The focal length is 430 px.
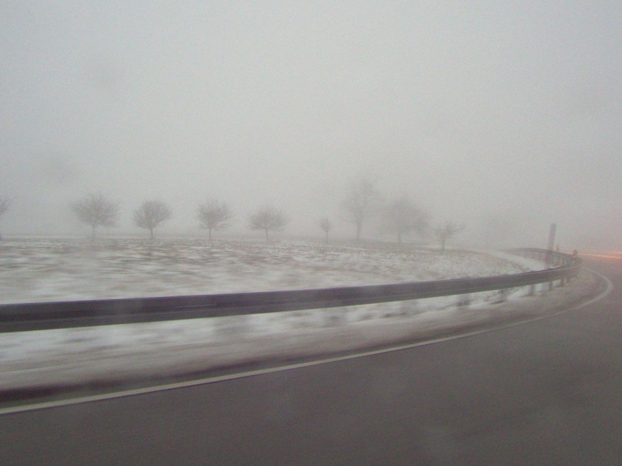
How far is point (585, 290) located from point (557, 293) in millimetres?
2107

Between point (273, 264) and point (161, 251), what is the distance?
753 centimetres

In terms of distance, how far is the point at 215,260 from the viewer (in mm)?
20120

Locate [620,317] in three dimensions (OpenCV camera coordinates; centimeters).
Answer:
(654, 173, 963)

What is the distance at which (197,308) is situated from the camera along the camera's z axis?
5668 mm

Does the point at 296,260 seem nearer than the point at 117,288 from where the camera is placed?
No

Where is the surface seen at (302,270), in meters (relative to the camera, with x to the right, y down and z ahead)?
(-0.40, 1.52, 18.21)

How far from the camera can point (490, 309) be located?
9534 mm

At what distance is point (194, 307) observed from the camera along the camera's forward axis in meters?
5.57

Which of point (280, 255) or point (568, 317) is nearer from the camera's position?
point (568, 317)

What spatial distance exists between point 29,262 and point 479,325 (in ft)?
52.4

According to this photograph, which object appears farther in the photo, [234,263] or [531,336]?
[234,263]

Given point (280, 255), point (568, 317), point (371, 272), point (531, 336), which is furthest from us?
point (280, 255)

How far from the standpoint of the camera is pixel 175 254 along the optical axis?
22447 millimetres

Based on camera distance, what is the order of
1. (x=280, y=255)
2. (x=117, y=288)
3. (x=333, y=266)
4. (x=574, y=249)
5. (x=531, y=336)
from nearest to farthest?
(x=531, y=336), (x=117, y=288), (x=574, y=249), (x=333, y=266), (x=280, y=255)

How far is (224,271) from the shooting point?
16.2 meters

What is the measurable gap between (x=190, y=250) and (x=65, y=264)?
10.4 m

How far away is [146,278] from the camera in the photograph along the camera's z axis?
12963 millimetres

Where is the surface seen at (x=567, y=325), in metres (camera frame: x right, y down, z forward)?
(4.85, 1.69, 8.52)

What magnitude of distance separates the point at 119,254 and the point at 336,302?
1765 centimetres

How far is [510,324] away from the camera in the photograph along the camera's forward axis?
27.7ft

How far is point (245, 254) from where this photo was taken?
2495cm

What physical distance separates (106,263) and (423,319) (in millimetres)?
13675
